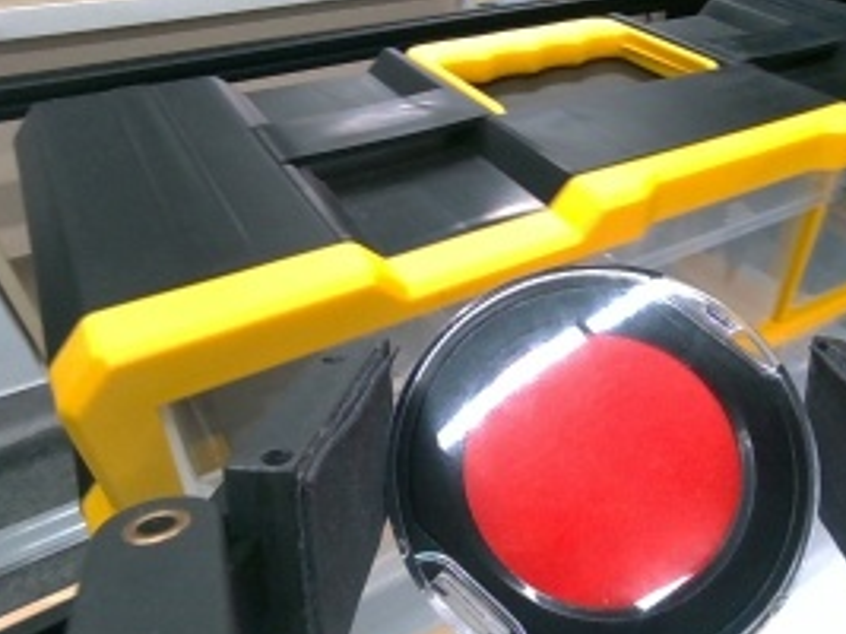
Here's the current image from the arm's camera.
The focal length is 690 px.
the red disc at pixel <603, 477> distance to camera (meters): 0.08
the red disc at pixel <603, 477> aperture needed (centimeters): 3
